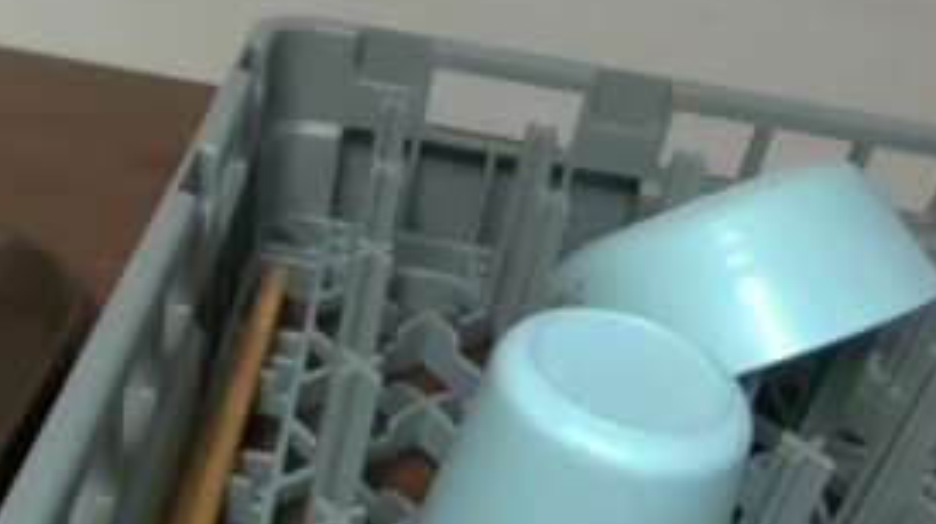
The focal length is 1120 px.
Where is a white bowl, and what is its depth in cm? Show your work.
Location: (776, 265)
Endpoints: (720, 194), (784, 356)
Span in the image = √((784 - 720)² + (356 - 194)²) = 174 px
Real span ≈ 4.9 cm
Depth = focal length × real span / span in the image = 1120 × 4.9 / 174 = 31.5 cm
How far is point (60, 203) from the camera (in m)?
0.485
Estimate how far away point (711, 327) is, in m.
0.300
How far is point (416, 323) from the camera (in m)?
0.404
